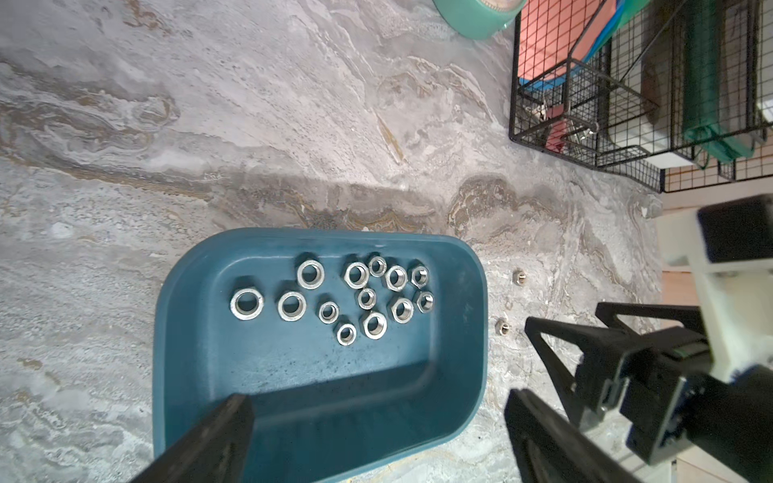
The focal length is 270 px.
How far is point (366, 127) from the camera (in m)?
0.266
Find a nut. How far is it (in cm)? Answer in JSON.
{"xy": [248, 300], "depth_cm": 22.1}
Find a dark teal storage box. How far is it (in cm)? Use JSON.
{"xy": [352, 406], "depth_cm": 25.1}
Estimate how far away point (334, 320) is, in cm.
25.2
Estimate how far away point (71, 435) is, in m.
0.180
